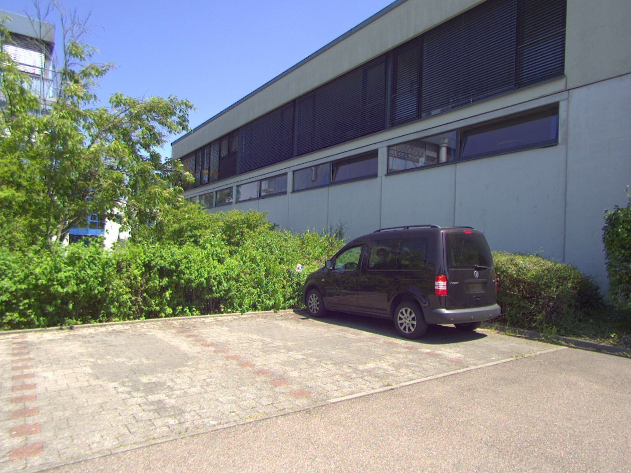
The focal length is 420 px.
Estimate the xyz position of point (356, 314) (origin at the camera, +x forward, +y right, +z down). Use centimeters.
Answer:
(930, 89, 164)

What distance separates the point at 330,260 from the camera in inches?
352

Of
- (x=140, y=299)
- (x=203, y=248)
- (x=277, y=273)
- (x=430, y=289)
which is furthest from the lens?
(x=277, y=273)

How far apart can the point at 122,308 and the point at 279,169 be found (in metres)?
12.7

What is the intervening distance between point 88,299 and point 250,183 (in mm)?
17082

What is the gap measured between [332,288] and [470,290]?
2.75 metres

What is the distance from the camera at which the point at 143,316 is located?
27.2ft

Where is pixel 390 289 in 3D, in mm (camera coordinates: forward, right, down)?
(7531, 1314, 908)

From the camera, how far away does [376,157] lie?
14638mm

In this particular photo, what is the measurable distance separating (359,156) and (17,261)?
1180 centimetres

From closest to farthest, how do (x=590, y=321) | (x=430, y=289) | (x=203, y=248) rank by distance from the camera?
1. (x=430, y=289)
2. (x=590, y=321)
3. (x=203, y=248)

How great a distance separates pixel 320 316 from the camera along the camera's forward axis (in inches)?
360

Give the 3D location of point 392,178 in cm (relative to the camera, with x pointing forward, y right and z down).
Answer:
(1406, 249, -181)

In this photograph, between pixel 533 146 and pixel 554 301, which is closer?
pixel 554 301

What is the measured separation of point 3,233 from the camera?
7.89 meters

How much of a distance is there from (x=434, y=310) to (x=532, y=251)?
12.2 feet

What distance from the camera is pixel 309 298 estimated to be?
31.0 ft

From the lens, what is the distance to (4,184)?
801 cm

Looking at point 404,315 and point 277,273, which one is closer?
point 404,315

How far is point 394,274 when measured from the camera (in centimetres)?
738

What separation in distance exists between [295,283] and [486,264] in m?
4.62

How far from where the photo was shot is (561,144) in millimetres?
10013
